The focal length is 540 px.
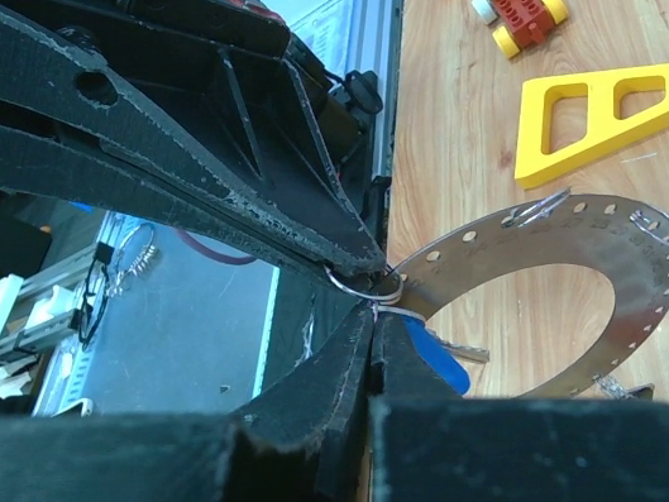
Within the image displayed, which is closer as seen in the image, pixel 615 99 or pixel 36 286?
pixel 615 99

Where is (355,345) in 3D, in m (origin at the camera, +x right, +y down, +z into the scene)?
(0.005, 0.020, 0.112)

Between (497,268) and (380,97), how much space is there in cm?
41.8

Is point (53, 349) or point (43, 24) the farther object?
point (53, 349)

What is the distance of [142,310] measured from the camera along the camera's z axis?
2.346 ft

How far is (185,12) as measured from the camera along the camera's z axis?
0.519 feet

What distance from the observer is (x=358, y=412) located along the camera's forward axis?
0.281ft

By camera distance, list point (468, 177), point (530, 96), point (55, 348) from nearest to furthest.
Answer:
point (530, 96), point (468, 177), point (55, 348)

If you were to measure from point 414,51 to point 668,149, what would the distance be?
318 millimetres

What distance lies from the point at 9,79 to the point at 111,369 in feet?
2.06

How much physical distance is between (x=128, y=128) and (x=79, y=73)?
15mm

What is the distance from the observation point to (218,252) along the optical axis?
656mm

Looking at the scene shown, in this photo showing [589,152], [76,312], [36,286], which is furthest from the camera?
[36,286]

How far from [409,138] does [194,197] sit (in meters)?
0.40

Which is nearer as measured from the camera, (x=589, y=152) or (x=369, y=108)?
(x=589, y=152)

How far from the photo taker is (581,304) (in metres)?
0.33

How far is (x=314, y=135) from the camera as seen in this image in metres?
0.17

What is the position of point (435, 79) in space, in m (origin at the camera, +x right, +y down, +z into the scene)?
(0.102, -0.172, 0.534)

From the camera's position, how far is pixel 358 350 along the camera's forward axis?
0.360 feet

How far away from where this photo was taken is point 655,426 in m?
0.03

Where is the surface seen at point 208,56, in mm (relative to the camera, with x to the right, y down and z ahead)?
(-36, -57, 165)

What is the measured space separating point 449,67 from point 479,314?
27.3 centimetres

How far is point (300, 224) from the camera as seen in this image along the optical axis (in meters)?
0.14
